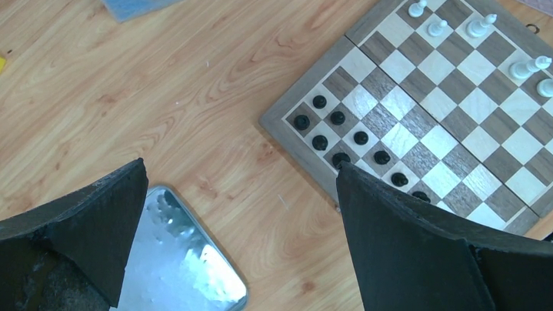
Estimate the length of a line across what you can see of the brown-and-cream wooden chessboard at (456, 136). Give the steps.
Real size: about 28.4 cm
Edges: (350, 30), (537, 218)
Size in pixels = sqrt((537 - 350)^2 + (218 - 30)^2) = 265 px
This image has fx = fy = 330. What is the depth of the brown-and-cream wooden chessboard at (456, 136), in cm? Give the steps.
Depth = focal length * real size / size in pixels = 330 * 28.4 / 265 = 35.4 cm
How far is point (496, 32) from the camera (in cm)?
36.8
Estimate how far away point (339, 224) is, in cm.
39.9
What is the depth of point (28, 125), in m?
0.461
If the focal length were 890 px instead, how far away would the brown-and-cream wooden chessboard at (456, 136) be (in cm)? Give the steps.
Depth = focal length * real size / size in pixels = 890 * 28.4 / 265 = 95.4 cm
